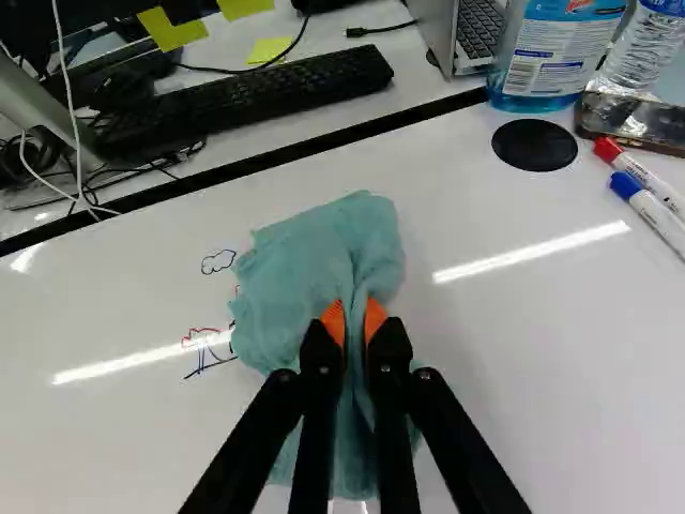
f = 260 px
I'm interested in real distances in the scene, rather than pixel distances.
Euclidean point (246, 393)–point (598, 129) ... 45.6 centimetres.
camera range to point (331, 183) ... 31.4 centimetres.
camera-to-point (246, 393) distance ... 21.6 centimetres.
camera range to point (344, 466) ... 14.5 centimetres.
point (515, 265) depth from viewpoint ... 23.4 centimetres.
